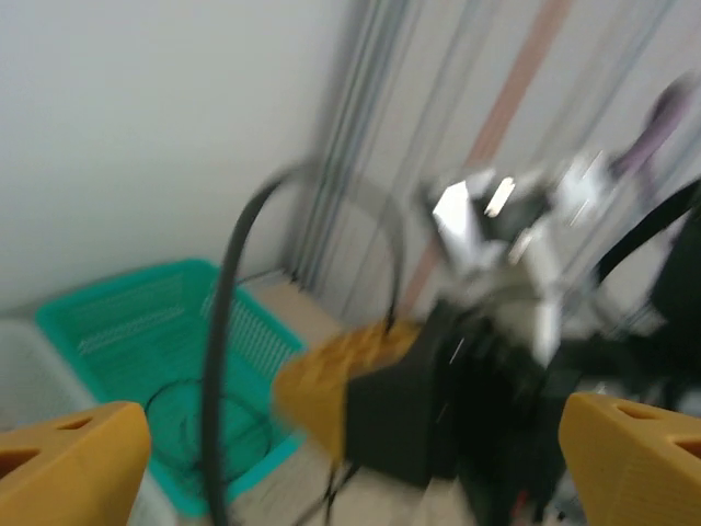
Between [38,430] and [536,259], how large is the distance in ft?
0.49

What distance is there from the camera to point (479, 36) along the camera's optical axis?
0.62m

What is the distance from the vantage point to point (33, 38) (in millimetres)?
439

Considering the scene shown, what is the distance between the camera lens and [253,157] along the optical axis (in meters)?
0.75

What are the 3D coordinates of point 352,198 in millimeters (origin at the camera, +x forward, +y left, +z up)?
(838, -12, 120)

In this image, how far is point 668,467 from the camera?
63mm

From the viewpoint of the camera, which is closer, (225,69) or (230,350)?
(225,69)

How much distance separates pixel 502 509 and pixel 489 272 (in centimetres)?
8.1

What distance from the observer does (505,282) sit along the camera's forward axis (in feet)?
0.54

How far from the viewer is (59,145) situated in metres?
0.52

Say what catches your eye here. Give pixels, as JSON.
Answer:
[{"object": "dark coil", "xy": [203, 423]}]

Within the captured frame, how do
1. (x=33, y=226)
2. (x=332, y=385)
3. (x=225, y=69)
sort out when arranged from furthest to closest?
(x=225, y=69), (x=33, y=226), (x=332, y=385)

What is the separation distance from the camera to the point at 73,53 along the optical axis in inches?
18.53

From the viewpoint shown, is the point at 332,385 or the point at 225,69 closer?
the point at 332,385

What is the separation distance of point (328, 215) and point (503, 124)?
1.255 ft

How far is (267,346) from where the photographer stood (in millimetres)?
656

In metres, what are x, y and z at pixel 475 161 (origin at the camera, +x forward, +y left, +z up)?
(0.666, -0.203, 0.154)

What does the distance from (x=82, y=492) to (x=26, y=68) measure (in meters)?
0.54
